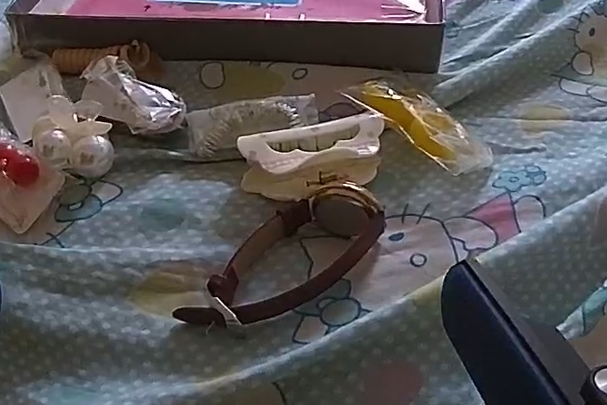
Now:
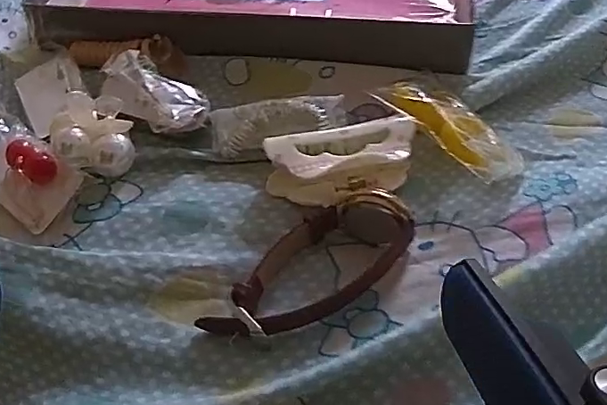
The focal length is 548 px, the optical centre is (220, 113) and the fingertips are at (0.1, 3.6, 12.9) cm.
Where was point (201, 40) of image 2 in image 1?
[178, 46]
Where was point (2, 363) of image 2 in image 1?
out of view
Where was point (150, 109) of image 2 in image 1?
[128, 111]
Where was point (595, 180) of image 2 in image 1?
[564, 171]
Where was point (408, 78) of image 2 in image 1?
[378, 77]
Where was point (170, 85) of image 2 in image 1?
[148, 88]
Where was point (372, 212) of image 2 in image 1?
[342, 204]
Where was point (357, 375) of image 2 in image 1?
[330, 360]
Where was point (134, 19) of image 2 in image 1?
[113, 26]
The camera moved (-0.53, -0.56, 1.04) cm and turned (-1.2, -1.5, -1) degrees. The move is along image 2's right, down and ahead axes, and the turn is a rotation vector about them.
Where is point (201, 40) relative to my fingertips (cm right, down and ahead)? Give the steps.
Same point in image 1: (178, 46)
Lens distortion: small
Without the rotation = (178, 46) rotated by (1.2, 1.5, 1) degrees = (194, 34)
Disparity in x = 194 − 201 = -7 px, too small to triangulate
Estimated depth ≈ 33.8 cm
Right of the camera = (x − centre x) × depth ÷ focal length = (201 − 220) × 33.8 ÷ 548 = -1.2 cm
Down from the camera = (y − centre y) × depth ÷ focal length = (40 − 113) × 33.8 ÷ 548 = -4.5 cm
From the fingertips = (right, down, depth) − fingertips = (-1.2, -4.5, 33.8) − (0.1, 3.6, 12.9) = (-1.3, -8.1, 20.9) cm
If I closed now, would that point be between the fingertips? no
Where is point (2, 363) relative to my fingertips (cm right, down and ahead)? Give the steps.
Same point in image 1: out of view, so can't triangulate
Estimated depth ≈ 22.1 cm
Right of the camera ≈ -10.2 cm
Down from the camera ≈ 11.6 cm
From the fingertips = (right, down, depth) − fingertips = (-10.2, 11.6, 22.1) − (0.1, 3.6, 12.9) = (-10.3, 8.0, 9.2) cm
If I closed now, would that point be between the fingertips? no
